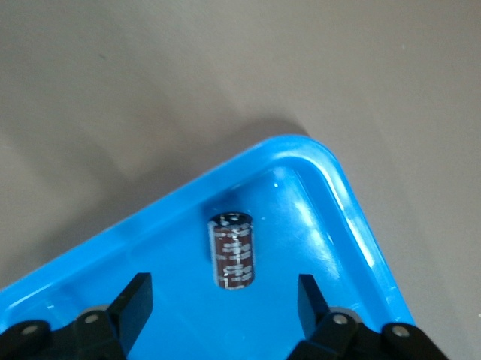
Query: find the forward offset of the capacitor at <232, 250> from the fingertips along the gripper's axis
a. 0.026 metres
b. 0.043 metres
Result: a
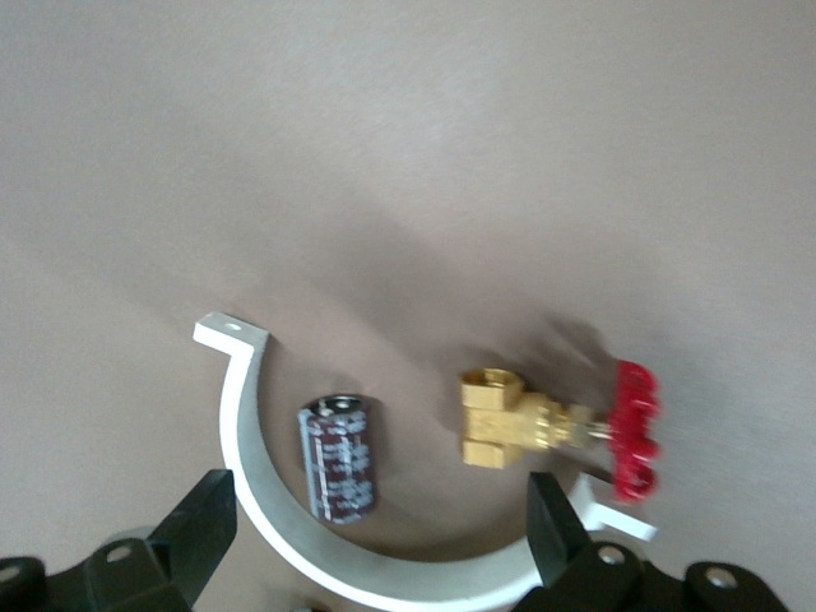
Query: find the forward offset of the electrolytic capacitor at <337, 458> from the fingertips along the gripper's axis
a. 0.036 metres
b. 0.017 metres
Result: a
